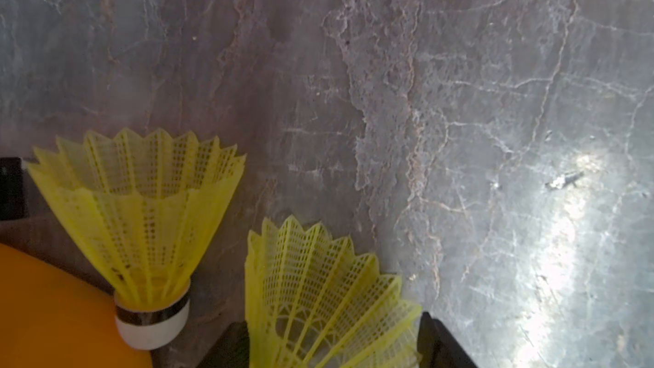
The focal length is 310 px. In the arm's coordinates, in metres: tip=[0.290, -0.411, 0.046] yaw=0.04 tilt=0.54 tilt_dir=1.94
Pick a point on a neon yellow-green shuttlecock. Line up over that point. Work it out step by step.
Neon yellow-green shuttlecock: pixel (330, 320)
Where the gripper would land: (348, 300)
Offset right in the picture ≈ -0.006 m
Offset up in the picture ≈ -0.006 m
Picture right, in the arm's axes = (cos(yaw), sin(yaw)) = (cos(0.04), sin(0.04)) = (0.999, 0.040)
Picture up, in the arm's axes = (-sin(yaw), cos(yaw)) = (-0.040, 0.999)
Move = offset right × picture right + offset up × picture up = -0.006 × (0.999, 0.040) + (-0.006) × (-0.040, 0.999) = (-0.006, -0.006) m
New position = tip + move = (0.290, -0.411) + (-0.006, -0.006) = (0.284, -0.417) m
Length of the move = √((-0.006)² + (-0.006)²) = 0.008 m
Already lined up (within 0.02 m)? 0.008 < 0.02, so yes
